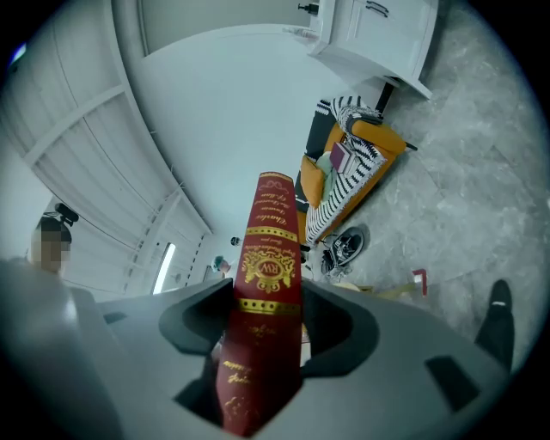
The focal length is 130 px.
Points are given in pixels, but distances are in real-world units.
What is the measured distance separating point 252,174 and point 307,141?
89.7 centimetres

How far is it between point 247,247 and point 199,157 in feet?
6.772

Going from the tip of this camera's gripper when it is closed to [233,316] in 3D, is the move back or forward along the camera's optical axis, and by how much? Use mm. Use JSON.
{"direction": "back", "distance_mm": 30}

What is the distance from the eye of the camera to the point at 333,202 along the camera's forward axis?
1123mm

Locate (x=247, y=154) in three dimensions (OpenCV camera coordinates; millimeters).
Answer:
(-270, -834, 1536)

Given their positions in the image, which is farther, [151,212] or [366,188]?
[151,212]

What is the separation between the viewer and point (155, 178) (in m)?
1.704

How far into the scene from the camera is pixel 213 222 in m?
3.430

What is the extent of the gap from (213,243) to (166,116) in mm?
3379

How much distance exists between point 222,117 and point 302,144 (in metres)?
0.939

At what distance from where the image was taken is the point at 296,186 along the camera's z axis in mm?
1795

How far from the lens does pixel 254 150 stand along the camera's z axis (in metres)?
1.478

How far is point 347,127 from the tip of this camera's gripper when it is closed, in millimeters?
876

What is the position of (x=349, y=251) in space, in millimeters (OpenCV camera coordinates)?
(830, 325, 1181)

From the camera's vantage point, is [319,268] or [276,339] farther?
[319,268]

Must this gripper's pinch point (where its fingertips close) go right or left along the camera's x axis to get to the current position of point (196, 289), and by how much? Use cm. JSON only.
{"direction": "left", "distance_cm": 3.5}

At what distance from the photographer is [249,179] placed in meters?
1.911

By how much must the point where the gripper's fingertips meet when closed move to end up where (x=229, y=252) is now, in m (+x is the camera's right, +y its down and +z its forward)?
(-1.114, 0.898, 3.538)

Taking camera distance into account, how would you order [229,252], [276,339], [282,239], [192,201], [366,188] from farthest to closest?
1. [229,252]
2. [192,201]
3. [366,188]
4. [282,239]
5. [276,339]

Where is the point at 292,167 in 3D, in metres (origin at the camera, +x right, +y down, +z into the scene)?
(0.313, -0.678, 1.585)

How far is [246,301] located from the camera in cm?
7.8

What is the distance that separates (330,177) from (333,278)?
3.811ft

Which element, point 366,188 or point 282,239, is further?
point 366,188

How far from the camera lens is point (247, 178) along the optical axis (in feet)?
6.240

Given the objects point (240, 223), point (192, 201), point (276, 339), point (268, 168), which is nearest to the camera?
point (276, 339)

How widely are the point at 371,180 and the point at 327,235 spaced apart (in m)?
1.157

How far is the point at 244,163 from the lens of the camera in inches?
65.82
